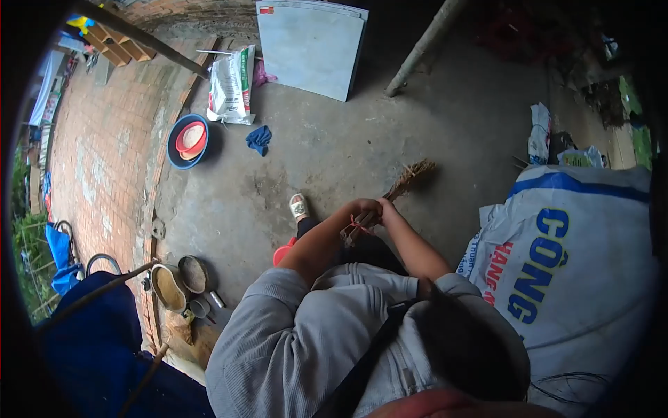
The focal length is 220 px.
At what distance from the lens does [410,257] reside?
1.469 feet

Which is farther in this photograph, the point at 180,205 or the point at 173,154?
the point at 180,205

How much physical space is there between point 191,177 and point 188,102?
2.044 ft

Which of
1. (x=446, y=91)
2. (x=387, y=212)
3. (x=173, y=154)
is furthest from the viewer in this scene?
(x=173, y=154)

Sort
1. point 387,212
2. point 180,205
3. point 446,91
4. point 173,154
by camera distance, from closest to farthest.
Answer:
point 387,212
point 446,91
point 173,154
point 180,205

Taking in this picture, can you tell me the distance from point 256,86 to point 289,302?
1.44 metres

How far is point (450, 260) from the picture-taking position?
1.31 m

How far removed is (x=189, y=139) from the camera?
122.5 cm

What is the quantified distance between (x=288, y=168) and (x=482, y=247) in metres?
1.40

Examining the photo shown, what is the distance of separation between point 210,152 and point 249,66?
656 millimetres

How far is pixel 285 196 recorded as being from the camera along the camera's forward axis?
4.431 ft

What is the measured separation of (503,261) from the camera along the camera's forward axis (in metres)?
1.08

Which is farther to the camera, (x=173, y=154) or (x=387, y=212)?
(x=173, y=154)

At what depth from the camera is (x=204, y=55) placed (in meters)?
1.12

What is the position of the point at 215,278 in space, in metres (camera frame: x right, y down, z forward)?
(-0.955, 0.549, 1.405)

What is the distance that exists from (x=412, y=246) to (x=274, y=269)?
296 millimetres

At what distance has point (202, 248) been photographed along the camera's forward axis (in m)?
1.37

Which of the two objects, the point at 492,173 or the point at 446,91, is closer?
the point at 446,91

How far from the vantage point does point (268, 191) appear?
52.96 inches

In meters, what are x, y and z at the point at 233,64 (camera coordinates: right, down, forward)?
(-0.713, -0.971, 1.087)

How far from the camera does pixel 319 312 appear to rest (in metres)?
0.23

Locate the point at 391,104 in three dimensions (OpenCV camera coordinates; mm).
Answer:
(333, -652, 1218)

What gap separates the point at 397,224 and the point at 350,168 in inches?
32.69
